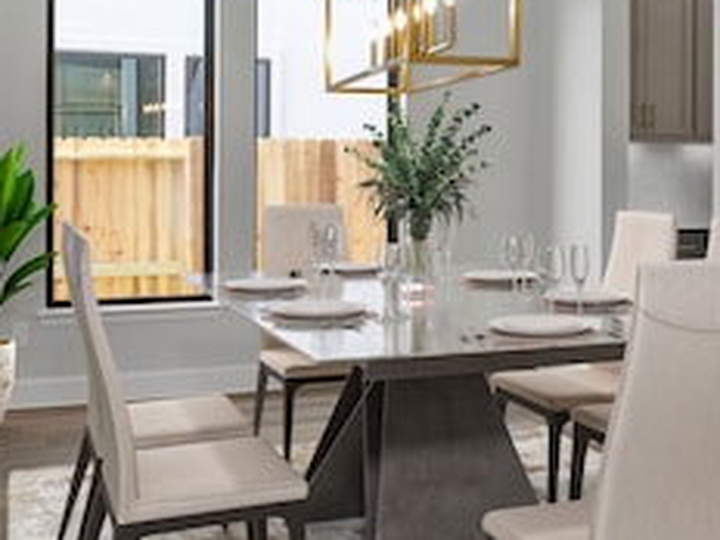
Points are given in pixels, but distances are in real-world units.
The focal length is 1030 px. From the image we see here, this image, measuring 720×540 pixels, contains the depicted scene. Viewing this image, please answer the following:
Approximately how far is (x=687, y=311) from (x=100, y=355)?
4.05 ft

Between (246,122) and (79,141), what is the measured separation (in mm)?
838

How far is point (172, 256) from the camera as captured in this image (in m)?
5.38

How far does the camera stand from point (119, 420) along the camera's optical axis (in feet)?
7.27

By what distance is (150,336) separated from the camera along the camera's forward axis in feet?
17.1

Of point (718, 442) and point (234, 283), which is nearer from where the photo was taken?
point (718, 442)

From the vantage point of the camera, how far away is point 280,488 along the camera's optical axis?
2.37m

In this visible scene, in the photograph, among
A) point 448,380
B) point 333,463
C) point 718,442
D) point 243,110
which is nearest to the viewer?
point 718,442

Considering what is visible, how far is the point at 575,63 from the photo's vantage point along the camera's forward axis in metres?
5.40

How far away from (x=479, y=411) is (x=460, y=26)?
3421 mm

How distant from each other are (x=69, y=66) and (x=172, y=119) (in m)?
0.57

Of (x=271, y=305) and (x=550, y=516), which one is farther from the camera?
(x=271, y=305)

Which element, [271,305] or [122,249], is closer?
[271,305]

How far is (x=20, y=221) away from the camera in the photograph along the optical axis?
4.40m

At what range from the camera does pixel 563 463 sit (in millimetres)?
4008

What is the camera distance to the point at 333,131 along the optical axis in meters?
5.53

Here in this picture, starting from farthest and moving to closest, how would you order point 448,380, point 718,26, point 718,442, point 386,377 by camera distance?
point 718,26 → point 448,380 → point 386,377 → point 718,442

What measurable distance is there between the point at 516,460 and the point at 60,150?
326 centimetres

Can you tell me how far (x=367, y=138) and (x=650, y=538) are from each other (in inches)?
158

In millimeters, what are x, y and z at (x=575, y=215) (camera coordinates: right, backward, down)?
(1145, -5428, -292)

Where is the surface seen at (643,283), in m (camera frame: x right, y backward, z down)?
(0.48, -1.72, 0.02)

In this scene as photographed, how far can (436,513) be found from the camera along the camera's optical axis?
261 centimetres

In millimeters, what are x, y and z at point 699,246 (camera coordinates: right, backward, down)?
(1881, -5662, -133)
